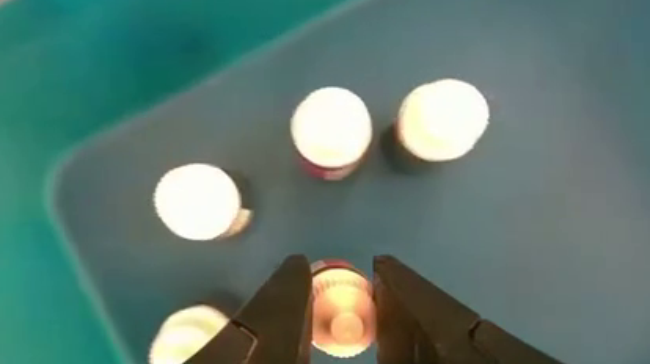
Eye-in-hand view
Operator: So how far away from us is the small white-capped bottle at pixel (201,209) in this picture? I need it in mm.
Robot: Roughly 115 millimetres.
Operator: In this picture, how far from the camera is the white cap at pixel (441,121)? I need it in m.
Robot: Roughly 0.112 metres.
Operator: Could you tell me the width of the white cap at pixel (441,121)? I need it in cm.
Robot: Roughly 2.0 centimetres.
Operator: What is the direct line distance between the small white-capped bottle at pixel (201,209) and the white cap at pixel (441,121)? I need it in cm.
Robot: Roughly 5.7 centimetres.
